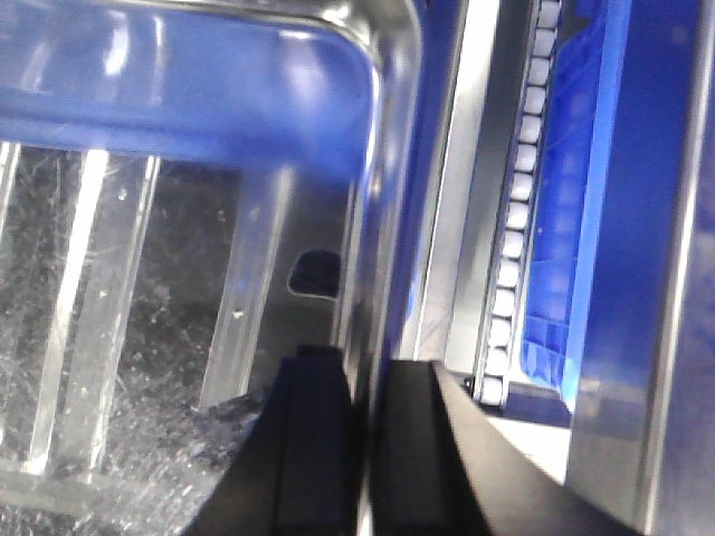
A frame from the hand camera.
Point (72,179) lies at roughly two hundred sixty-seven millimetres from the camera.
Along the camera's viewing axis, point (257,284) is two hundred sixty millimetres out.
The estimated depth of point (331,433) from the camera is eighty-nine millimetres.
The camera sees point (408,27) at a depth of one hundred twenty-nine millimetres.
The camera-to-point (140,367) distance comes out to two hundred sixty-one millimetres.
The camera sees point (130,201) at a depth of two hundred sixty-four millimetres.
